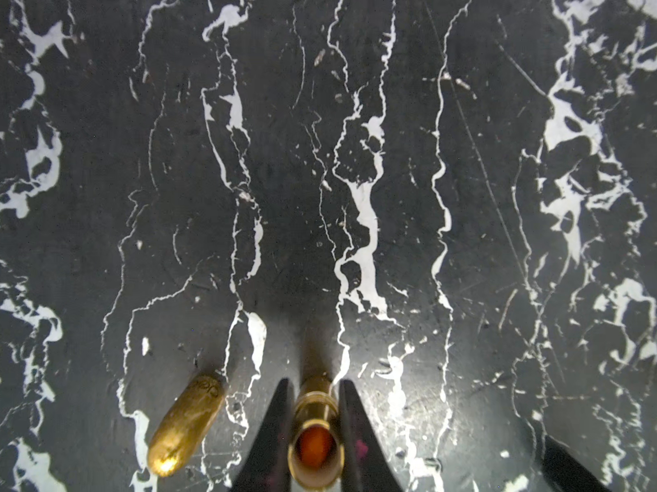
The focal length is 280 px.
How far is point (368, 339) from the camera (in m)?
0.13
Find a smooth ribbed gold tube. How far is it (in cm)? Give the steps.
Position in the image: (186, 424)
Edge pixels: (166, 414), (203, 438)
Apparent span = sqrt((203 - 166)**2 + (438 - 414)**2) = 44 px
Actual span ~ 1.8 cm
Distance from the camera = focal length * actual span / apparent span = 280 * 1.8 / 44 = 11.5 cm
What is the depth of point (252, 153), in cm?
12.7
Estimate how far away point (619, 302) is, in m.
0.13
